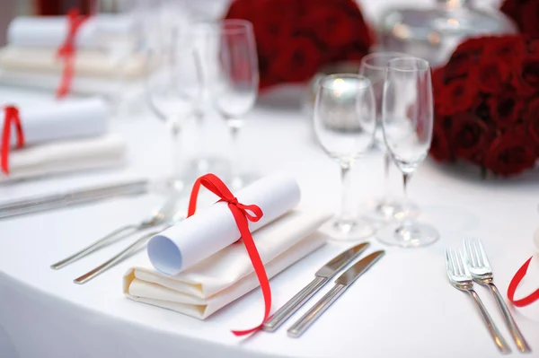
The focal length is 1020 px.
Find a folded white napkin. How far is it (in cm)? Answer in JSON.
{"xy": [227, 267], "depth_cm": 91.0}
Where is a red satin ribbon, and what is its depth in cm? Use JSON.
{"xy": [244, 231], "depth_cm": 92.6}
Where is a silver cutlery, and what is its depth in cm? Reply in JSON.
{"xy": [123, 232], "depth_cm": 104.5}
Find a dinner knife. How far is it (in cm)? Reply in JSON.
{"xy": [313, 286], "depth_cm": 93.0}
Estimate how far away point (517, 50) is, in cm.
113.3
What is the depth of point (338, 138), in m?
1.027
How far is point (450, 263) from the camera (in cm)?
96.6
